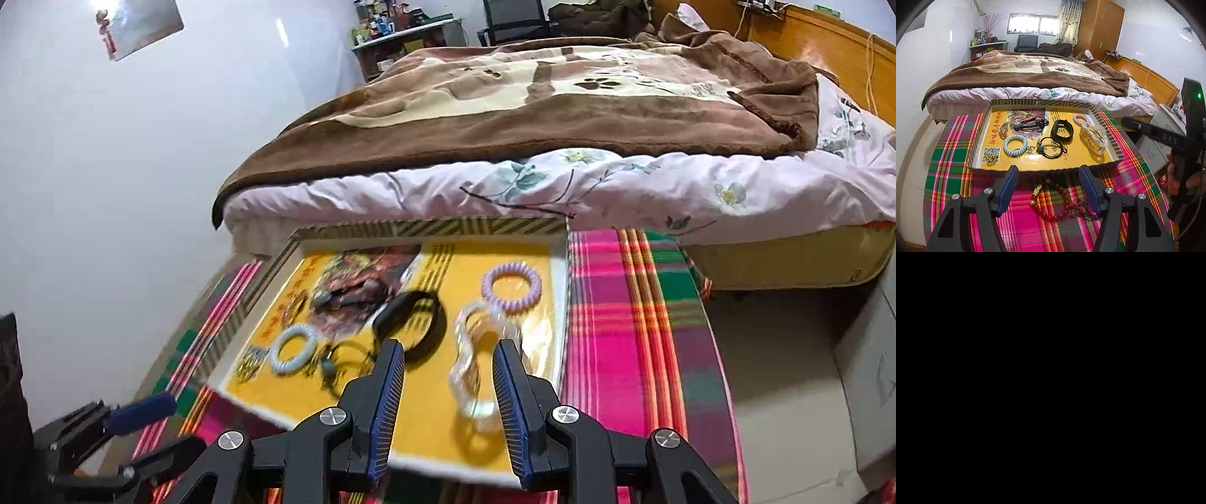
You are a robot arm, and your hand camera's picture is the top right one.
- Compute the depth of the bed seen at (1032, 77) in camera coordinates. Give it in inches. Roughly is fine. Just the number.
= 27
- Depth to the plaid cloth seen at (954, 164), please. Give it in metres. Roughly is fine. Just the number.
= 0.19
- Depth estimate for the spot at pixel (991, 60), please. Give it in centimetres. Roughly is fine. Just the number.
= 80
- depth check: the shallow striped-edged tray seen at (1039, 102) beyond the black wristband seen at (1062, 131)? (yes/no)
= Yes.
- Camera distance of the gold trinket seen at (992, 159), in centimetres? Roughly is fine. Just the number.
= 22
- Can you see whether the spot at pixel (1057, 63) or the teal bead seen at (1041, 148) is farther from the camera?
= spot at pixel (1057, 63)
